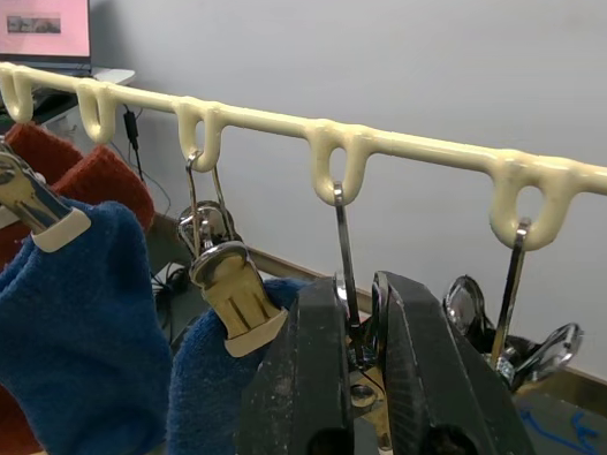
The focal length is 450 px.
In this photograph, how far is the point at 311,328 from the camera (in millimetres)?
75

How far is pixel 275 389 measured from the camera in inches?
2.57

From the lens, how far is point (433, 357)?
0.068 metres

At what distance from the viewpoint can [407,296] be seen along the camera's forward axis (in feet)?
0.276

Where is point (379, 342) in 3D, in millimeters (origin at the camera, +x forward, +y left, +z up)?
(91, -16, -24)

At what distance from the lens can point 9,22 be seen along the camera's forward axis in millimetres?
1185

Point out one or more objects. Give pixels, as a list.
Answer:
- spare clip (355, 336)

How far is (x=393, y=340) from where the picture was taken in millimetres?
80

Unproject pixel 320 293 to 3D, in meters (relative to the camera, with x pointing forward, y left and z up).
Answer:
(0.086, -0.003, -0.013)

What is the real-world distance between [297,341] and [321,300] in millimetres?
13

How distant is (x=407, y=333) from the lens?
0.074 metres

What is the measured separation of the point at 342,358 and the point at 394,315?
18 mm

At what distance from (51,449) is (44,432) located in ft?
0.064

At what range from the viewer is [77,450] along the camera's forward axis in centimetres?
25.3

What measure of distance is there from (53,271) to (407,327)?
15.4 centimetres
